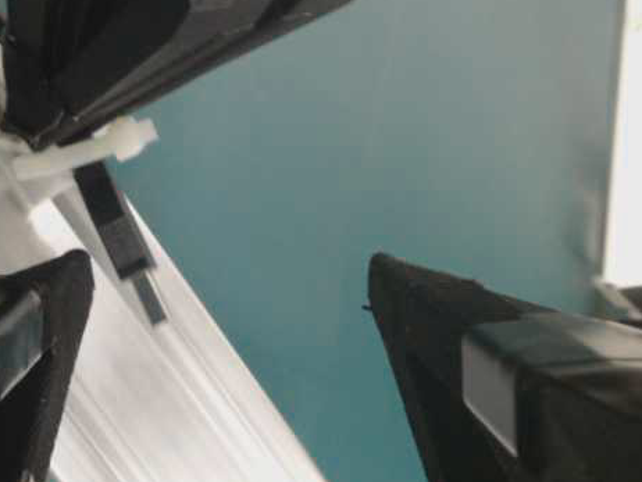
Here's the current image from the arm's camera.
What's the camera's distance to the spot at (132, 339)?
22.3 cm
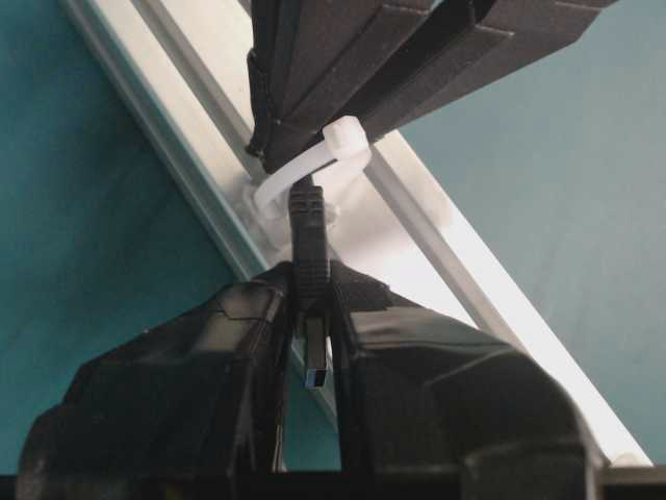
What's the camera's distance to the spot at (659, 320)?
20.9 cm
